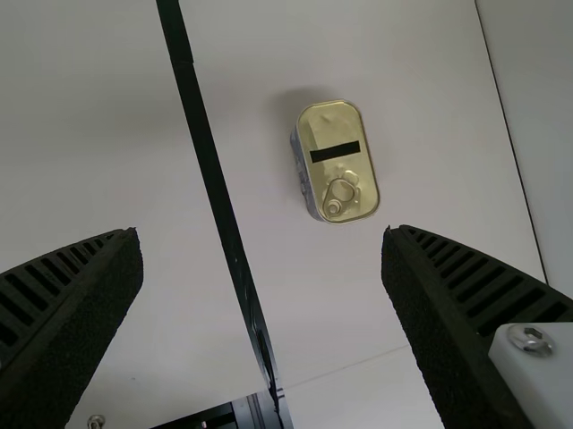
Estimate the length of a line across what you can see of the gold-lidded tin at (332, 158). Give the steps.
Actual size ≈ 10.0 cm
Endpoints: (319, 103), (347, 221)
Size in pixels = √((347 − 319)² + (221 − 103)²) = 121 px
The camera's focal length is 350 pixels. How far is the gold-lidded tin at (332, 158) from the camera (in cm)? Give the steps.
Depth = focal length × actual size ÷ size in pixels = 350 × 10.0 ÷ 121 = 28.9 cm
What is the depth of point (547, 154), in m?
0.340
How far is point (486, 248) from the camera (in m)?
0.364
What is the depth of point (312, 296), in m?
0.331
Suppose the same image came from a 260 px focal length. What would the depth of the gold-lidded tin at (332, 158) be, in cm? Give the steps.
Depth = focal length × actual size ÷ size in pixels = 260 × 10.0 ÷ 121 = 21.5 cm
